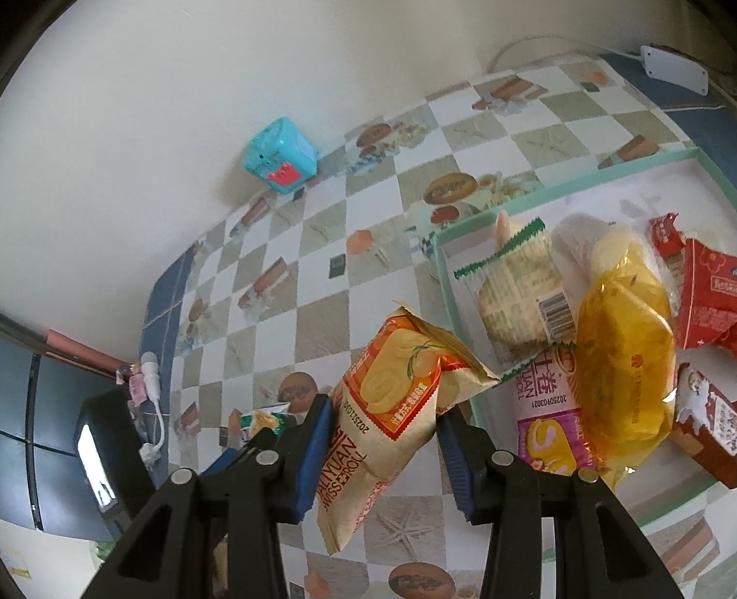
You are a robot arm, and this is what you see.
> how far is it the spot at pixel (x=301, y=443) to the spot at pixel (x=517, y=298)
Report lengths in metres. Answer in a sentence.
The actual distance between the spot at pixel (x=301, y=443) and the spot at pixel (x=517, y=298) is close to 0.124 metres.
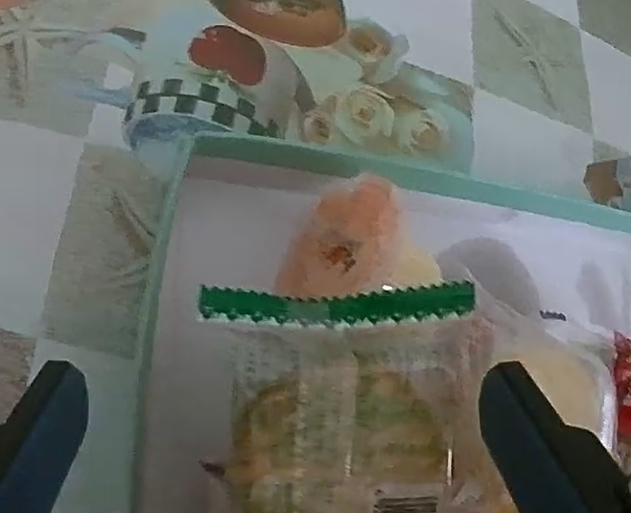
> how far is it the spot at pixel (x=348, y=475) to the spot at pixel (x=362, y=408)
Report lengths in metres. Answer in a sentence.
The actual distance between the spot at pixel (x=348, y=475) and the spot at pixel (x=362, y=408) is close to 0.015 metres.
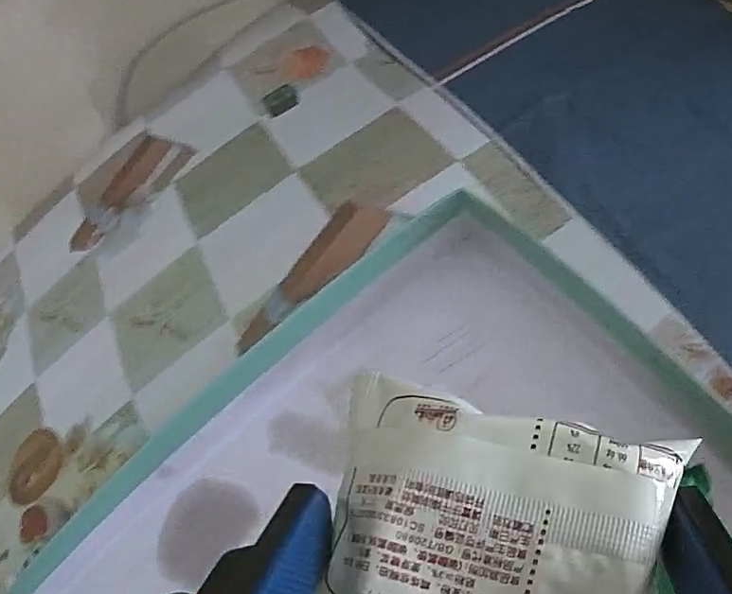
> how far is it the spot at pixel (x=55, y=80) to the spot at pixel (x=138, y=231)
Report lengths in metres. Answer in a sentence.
The actual distance between the spot at pixel (x=55, y=80) and the spot at pixel (x=138, y=231) is close to 0.144 metres.
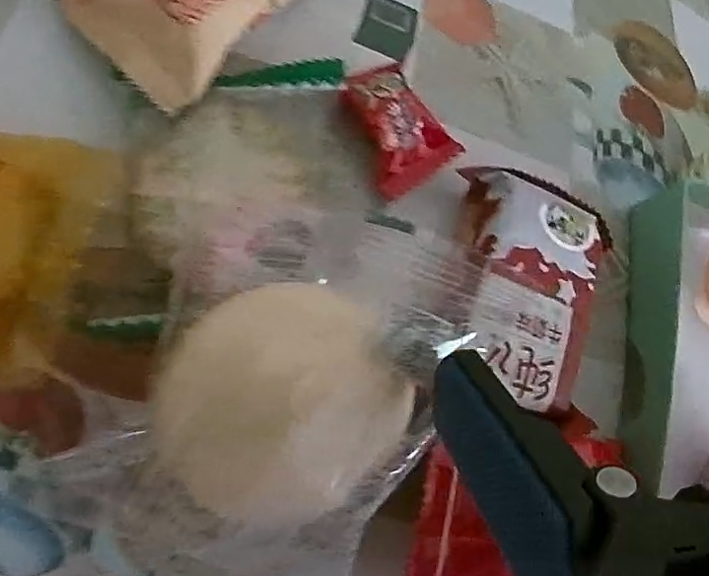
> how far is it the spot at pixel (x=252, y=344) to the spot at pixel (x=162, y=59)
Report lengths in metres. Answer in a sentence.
The actual distance between the spot at pixel (x=252, y=344) and the spot at pixel (x=162, y=59) is close to 0.081 metres.
